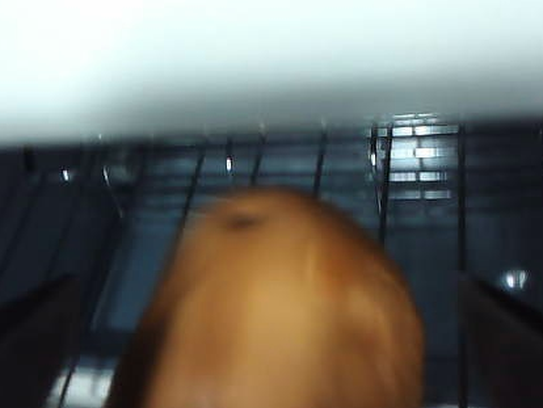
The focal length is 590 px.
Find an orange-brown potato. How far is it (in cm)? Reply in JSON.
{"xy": [282, 329], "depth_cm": 8.5}
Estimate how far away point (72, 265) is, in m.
0.259
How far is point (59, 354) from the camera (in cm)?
11.5
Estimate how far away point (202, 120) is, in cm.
9.7
